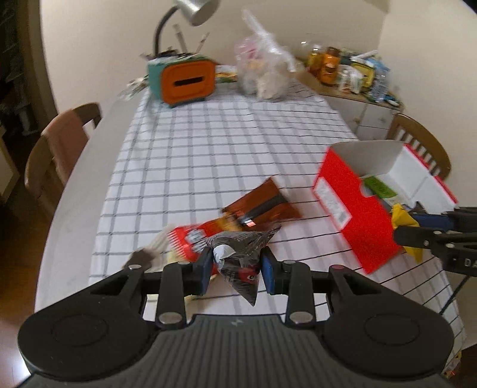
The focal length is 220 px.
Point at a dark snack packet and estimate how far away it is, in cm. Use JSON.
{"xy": [235, 249], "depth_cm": 12.6}
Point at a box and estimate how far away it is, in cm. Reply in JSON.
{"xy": [358, 214], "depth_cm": 31.7}
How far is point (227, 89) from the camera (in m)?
0.754
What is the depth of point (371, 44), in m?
0.911
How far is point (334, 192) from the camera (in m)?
0.364
